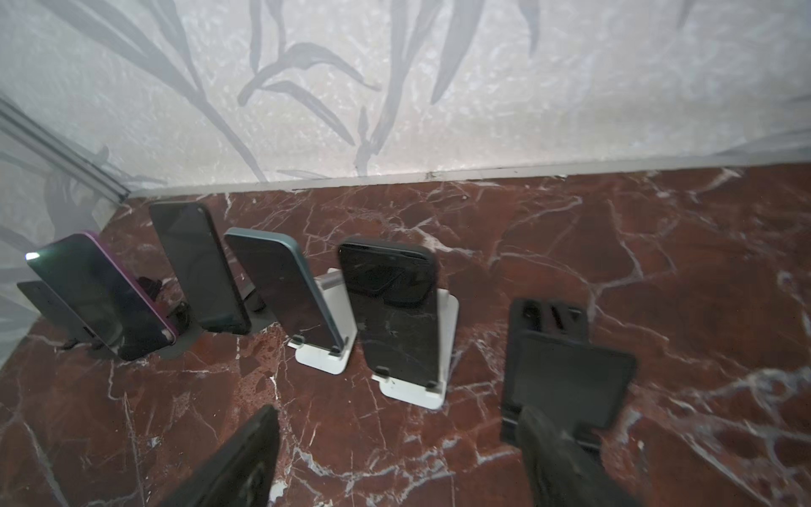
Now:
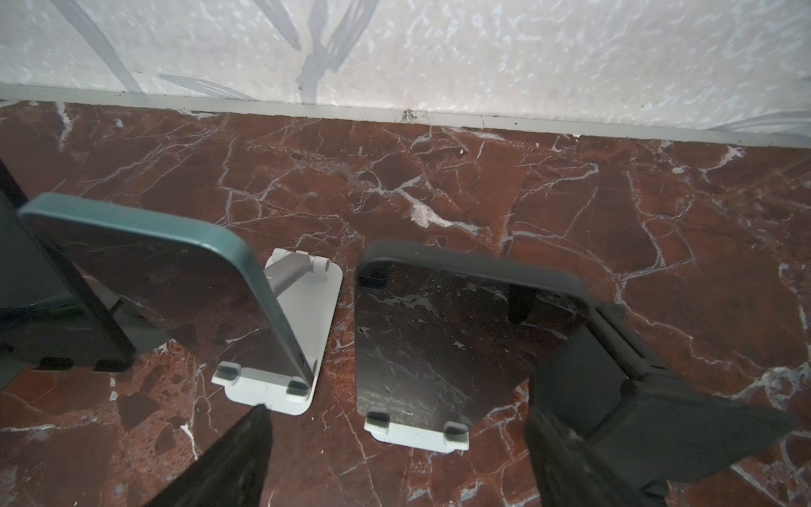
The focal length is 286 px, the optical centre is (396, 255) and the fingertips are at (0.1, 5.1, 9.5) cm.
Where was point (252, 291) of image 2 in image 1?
[304, 276]
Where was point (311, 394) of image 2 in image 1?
[344, 360]
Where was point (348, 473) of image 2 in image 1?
[365, 418]
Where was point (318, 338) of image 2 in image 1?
[351, 325]
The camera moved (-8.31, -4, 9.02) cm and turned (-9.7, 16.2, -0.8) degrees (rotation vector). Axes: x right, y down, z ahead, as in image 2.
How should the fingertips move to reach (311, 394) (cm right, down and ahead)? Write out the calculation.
Match in image 1: (344, 360)
Lens distortion: small
Without the rotation = (344, 360) rotated by (9.7, -16.2, 0.8) degrees = (257, 313)
Disparity in y = 313 - 394 = -81 px
Pixels from centre = 313 - 255 = 58 px
Depth = (focal length * move down - pixels from centre * move ahead) / disparity = (286 * (-4) - 58 * 9.02) / (-81) = (-1144 - 523.16) / (-81) = -1667.16 / (-81) = 20.6 cm
Right of the camera ~ -6.1 cm
Down from the camera ~ 9.3 cm
Offset = (right, down, depth) - fingertips = (-6.1, 9.3, 20.6) - (0.1, 5.1, 9.5) = (-6.2, 4.2, 11.1) cm
Between the fingers? no
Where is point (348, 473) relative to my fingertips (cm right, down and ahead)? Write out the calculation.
Match in image 1: (365, 418)
Lens distortion: small
Without the rotation = (365, 418) rotated by (9.7, -16.2, 0.8) degrees = (282, 367)
Disparity in y = 367 - 473 = -106 px
Pixels from centre = 367 - 255 = 112 px
Depth = (focal length * move down - pixels from centre * move ahead) / disparity = (286 * (-4) - 112 * 9.02) / (-106) = (-1144 - 1010.24) / (-106) = -2154.24 / (-106) = 20.3 cm
Right of the camera ~ -3.4 cm
Down from the camera ~ 14.5 cm
Offset = (right, down, depth) - fingertips = (-3.4, 14.5, 20.3) - (0.1, 5.1, 9.5) = (-3.5, 9.4, 10.8) cm
Between the fingers? no
